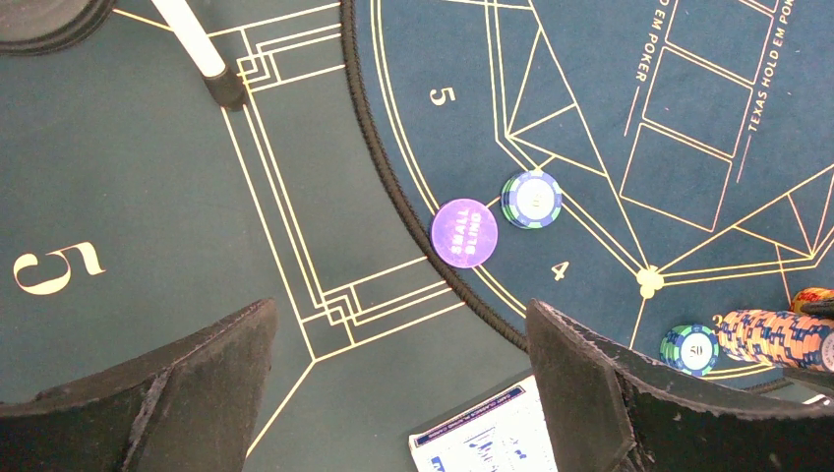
[request] Fingertips: closer than 60 millimetres to the purple disc? (yes/no)
[reply] no
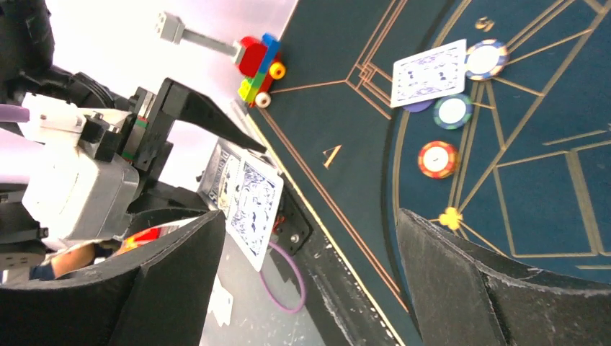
[request] Fingertips: closer than 200 millimetres to the card near 429,72? (yes/no)
[reply] no
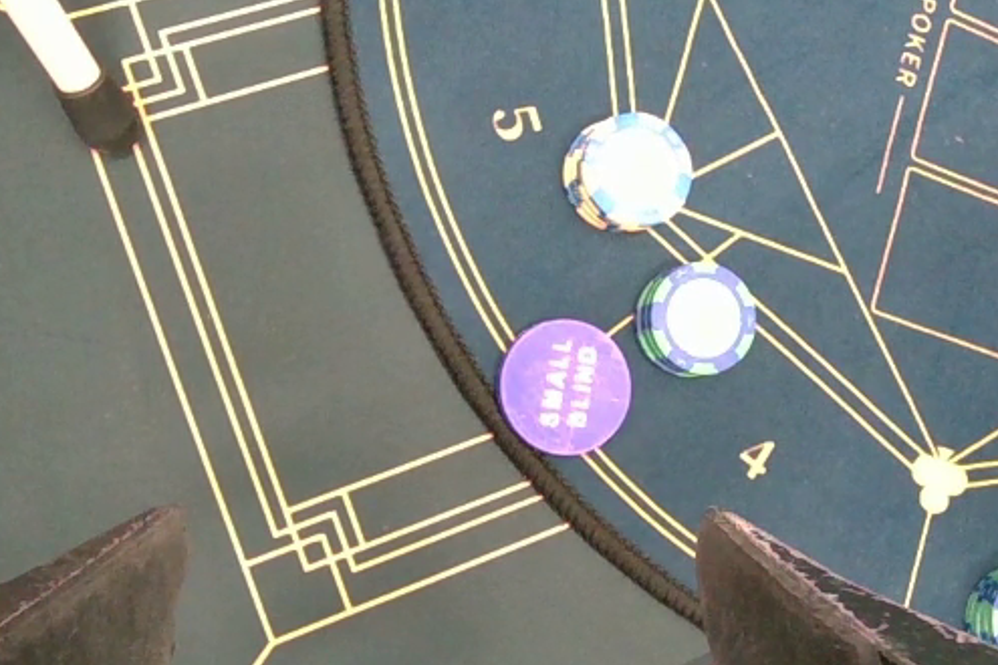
[request] Fingertips: closer than 100 millimetres to the purple disc? (yes/no)
[reply] no
